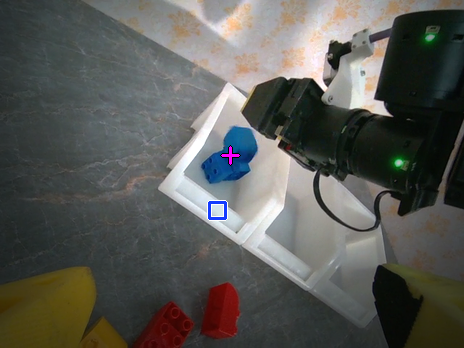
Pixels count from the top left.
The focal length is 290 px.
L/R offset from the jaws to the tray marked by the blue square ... 0.016 m to the left
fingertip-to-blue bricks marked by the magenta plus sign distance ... 0.291 m
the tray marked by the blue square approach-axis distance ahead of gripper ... 0.206 m
